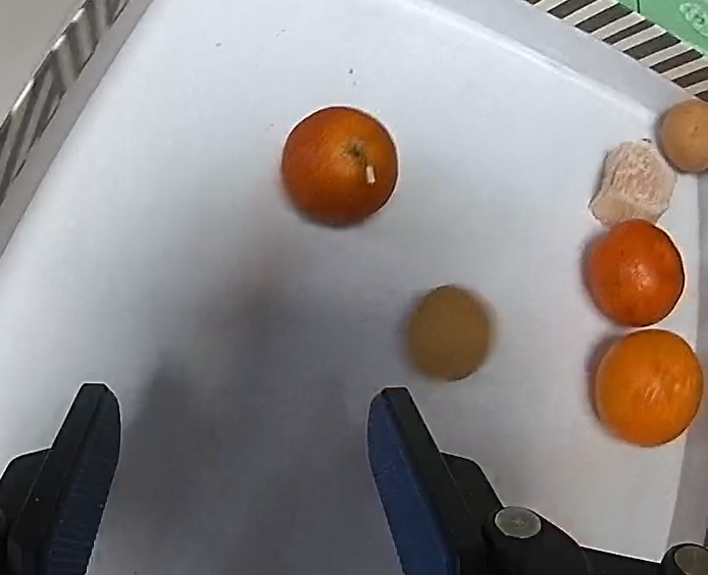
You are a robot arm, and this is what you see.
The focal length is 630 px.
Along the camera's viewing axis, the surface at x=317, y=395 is 0.163 m out.
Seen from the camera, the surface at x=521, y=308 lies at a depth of 0.186 m.
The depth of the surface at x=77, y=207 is 0.161 m.
